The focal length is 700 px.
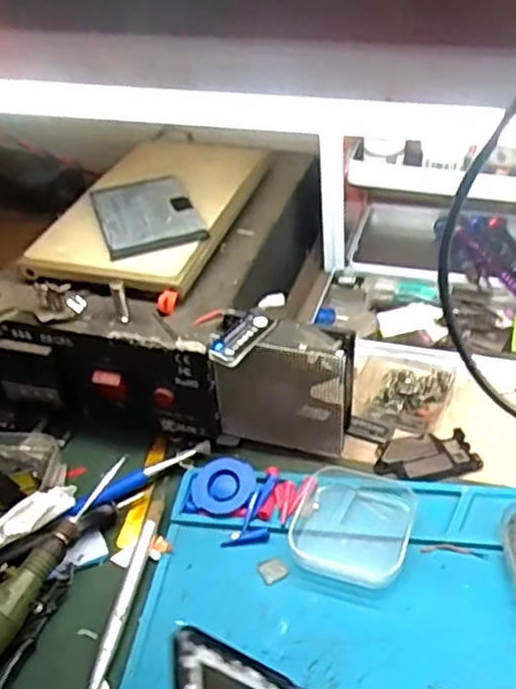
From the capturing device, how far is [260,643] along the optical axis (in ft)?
1.145

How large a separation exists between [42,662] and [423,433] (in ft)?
0.850

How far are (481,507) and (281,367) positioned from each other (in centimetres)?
14.1

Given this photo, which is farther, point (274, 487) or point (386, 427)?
point (386, 427)

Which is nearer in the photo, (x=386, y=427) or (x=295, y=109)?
(x=386, y=427)

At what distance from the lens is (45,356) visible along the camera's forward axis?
442mm

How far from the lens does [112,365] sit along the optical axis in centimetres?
43.1

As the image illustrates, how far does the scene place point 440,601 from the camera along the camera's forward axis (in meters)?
0.359

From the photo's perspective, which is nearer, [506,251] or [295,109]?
[295,109]

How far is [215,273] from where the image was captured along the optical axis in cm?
46.0

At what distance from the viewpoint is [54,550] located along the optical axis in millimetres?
381

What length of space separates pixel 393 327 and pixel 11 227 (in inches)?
13.41

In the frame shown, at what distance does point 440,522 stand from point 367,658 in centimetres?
9.1

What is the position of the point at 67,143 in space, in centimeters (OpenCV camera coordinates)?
(-16.4, -17.2, 61.6)

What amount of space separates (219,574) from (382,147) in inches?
12.98

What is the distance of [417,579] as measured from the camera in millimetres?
370

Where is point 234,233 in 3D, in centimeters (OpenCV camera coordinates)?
(-1.6, -7.8, 49.3)

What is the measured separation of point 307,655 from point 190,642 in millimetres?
93

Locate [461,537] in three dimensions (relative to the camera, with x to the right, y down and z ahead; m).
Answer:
(0.114, 0.108, 0.384)

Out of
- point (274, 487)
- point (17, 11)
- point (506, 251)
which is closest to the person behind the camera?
point (17, 11)

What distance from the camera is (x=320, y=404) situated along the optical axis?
0.417 metres

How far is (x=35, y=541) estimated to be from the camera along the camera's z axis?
0.397 meters

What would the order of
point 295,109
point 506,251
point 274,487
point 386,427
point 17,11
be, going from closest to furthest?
point 17,11
point 274,487
point 386,427
point 295,109
point 506,251
